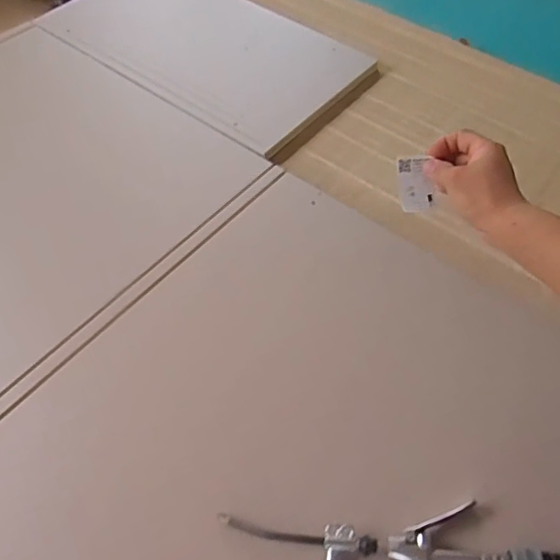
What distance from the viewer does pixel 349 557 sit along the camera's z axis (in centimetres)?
50.0

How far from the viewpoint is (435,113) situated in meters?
0.901

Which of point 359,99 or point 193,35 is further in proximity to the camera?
point 193,35

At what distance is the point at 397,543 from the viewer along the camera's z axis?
1.633 feet

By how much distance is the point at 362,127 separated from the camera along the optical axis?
35.15 inches

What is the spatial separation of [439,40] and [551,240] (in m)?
0.734

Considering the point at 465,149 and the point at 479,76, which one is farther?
the point at 479,76

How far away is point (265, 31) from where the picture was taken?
40.09 inches

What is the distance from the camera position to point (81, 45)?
1020 mm

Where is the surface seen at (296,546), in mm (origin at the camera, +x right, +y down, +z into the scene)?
(17, 257, 521)

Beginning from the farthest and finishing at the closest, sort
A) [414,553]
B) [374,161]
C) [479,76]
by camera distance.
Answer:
[479,76], [374,161], [414,553]

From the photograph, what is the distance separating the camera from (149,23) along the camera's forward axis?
1.054 meters

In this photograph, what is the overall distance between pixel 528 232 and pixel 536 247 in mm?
16

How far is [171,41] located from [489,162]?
0.731m

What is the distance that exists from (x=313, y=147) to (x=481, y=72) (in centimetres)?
36.9

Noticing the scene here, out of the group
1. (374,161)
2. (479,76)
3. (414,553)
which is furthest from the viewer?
(479,76)

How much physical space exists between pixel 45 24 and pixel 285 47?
456mm

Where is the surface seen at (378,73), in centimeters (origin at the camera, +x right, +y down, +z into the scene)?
(17.9, -37.2, 96.7)

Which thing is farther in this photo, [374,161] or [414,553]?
[374,161]

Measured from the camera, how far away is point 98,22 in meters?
1.058

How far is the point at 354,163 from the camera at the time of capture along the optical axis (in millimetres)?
859

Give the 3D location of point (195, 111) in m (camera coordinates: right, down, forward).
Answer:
(-0.136, -0.278, 0.917)

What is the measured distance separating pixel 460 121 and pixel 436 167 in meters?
0.408
